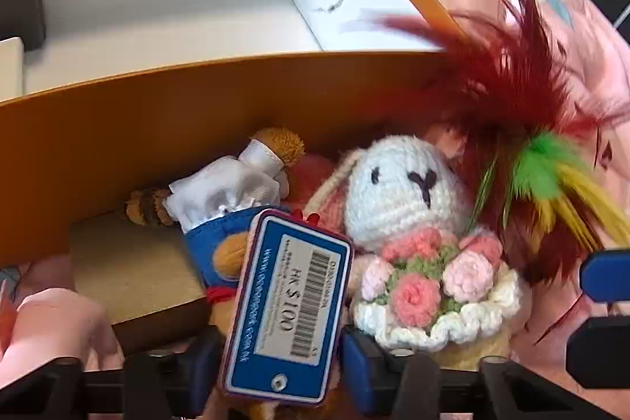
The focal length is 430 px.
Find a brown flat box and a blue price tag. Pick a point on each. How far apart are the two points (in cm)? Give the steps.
Brown flat box: at (132, 275), depth ≈ 18.5 cm
Blue price tag: at (287, 309), depth ≈ 13.8 cm
Gap in the image plane ≈ 7.0 cm
Depth gap = 18.5 - 13.8 = 4.7 cm
Total distance = √(gap in the image plane² + depth gap²) = √(7.0² + 4.7²) = 8.4 cm
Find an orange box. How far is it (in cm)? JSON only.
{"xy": [11, 171], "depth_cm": 14.3}
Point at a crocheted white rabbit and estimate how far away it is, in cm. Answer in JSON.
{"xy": [402, 194], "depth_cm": 16.2}
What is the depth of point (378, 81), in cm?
18.0
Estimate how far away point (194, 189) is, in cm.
17.1
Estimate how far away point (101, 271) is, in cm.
18.4
